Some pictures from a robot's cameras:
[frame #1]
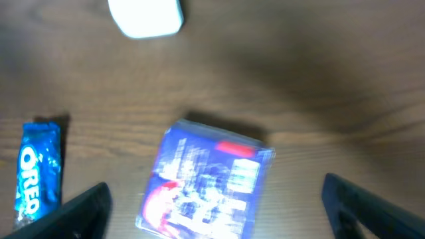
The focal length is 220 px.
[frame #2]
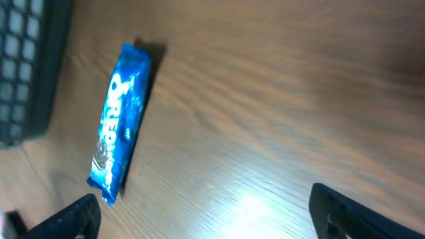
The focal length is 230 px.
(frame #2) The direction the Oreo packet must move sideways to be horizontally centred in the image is right.
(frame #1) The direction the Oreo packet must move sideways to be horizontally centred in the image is right.
